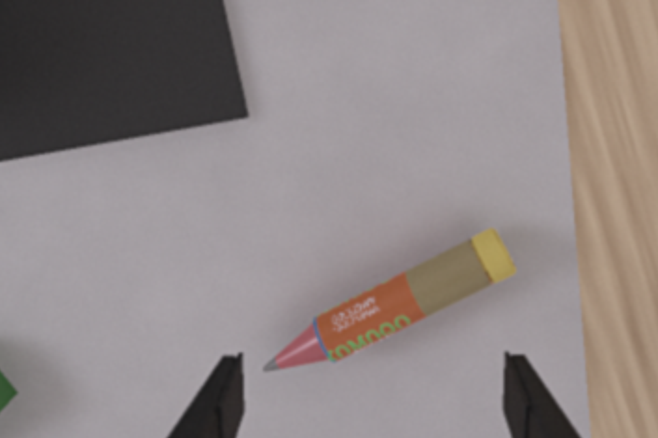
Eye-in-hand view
1. my fingertips and the tile at 84,0: how far apart in inches? Round it. Digits only.
6
2. How much more forward travel do the fingers need to be level with the surface at 582,64 in inches? Round it. Digits only.
2
3. Up or down, going by the wrist camera, to point the end effector at the surface at 582,64?
up
4. If you want to line up with the surface at 582,64, is it a left or a right move?
right
5. Would the tool's pointing direction hit within 0.9 in of the marker at 399,302? (Y/N)
Y
6. Range to the marker at 399,302 in inches? Round it. Digits only.
9
